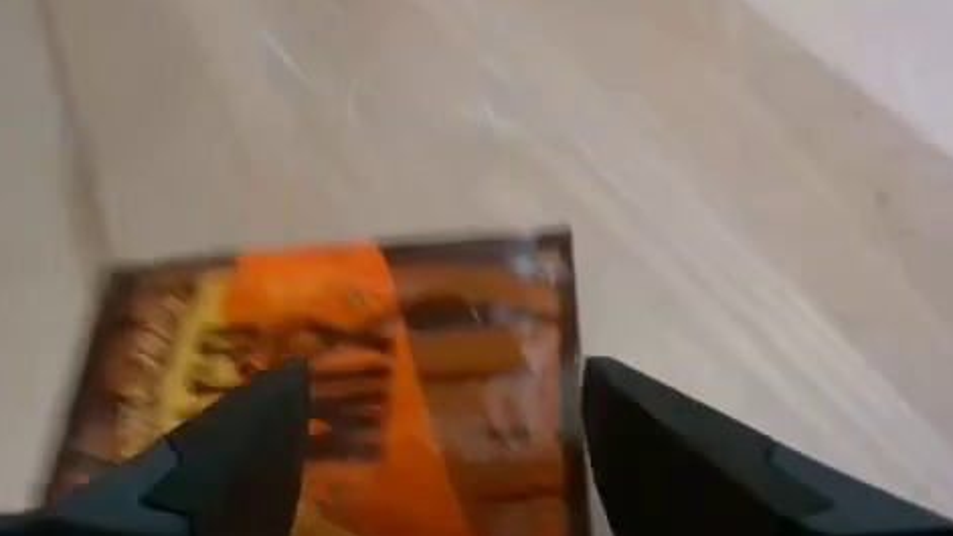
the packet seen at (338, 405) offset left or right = 2 centimeters left.
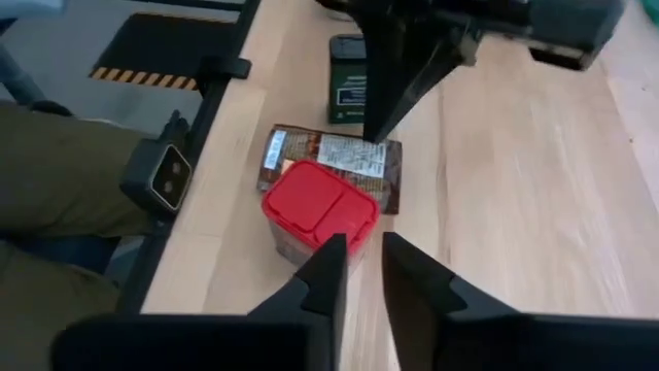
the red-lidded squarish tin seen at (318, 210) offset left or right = 2 centimeters left.
